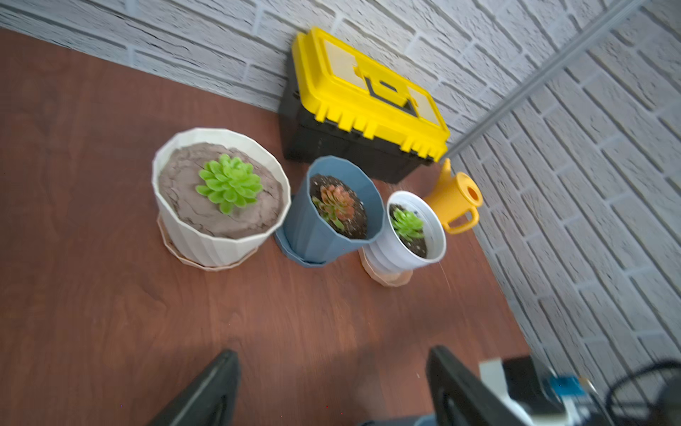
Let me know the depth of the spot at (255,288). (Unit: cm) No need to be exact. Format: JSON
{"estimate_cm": 35}
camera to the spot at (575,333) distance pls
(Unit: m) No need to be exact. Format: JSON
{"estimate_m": 0.62}
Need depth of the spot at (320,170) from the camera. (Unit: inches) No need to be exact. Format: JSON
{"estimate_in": 15}
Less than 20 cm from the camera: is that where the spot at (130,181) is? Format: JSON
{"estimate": false}
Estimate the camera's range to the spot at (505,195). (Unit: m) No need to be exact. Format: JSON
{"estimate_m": 0.76}
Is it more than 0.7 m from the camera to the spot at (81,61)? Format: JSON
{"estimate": false}
